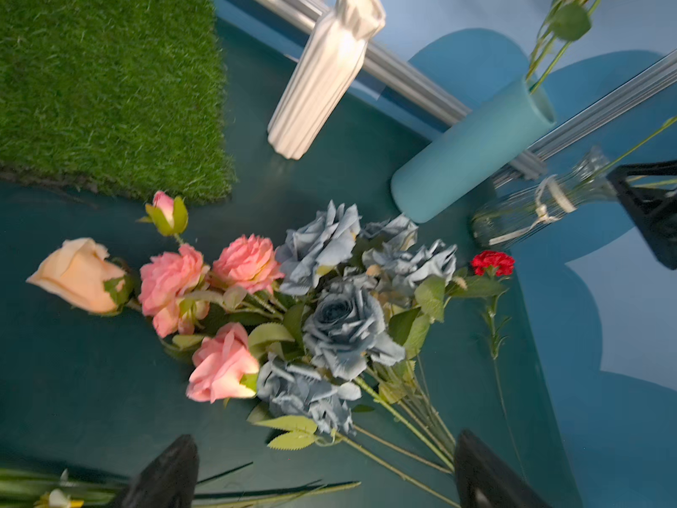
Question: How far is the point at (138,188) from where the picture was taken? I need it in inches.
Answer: It's about 10.3 in away.

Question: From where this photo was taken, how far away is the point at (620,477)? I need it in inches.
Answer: 19.2 in.

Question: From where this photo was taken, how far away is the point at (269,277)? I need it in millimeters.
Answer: Roughly 253 mm.

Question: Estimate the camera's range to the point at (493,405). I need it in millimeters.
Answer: Maybe 457 mm.

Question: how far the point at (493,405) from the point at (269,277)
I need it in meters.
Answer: ~0.429 m

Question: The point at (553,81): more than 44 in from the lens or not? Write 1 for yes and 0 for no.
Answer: 0

